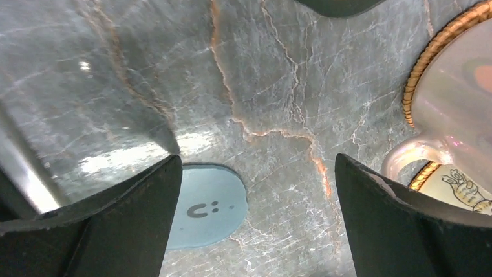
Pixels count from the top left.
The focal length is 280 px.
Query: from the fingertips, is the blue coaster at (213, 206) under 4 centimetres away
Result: No
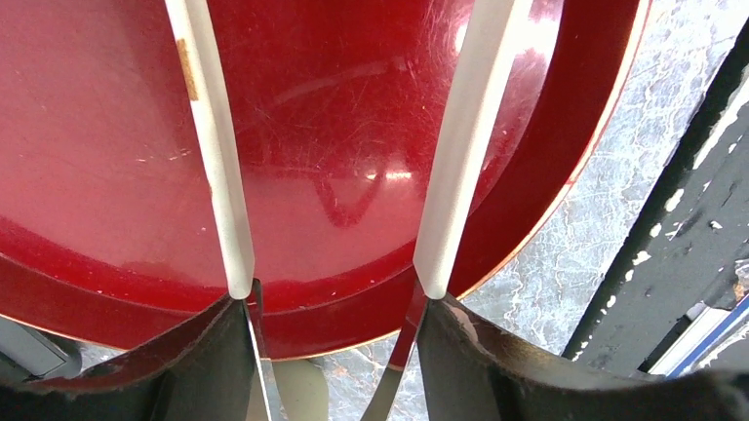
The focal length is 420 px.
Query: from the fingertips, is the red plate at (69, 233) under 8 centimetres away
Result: No
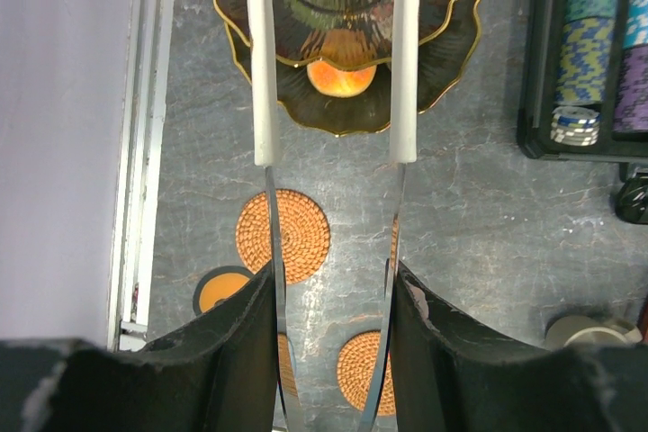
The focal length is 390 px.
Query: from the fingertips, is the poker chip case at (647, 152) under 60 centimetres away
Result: Yes
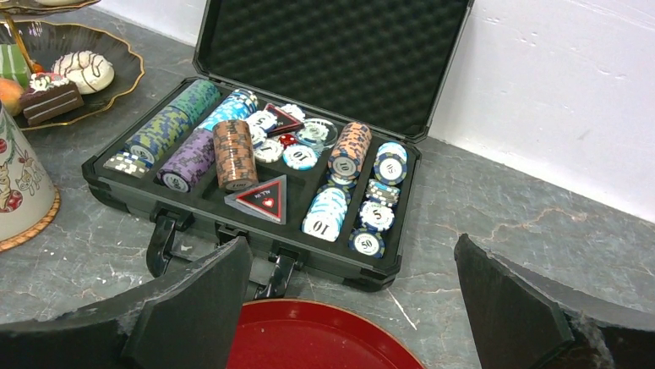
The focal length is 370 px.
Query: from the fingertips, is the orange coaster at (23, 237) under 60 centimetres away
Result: Yes
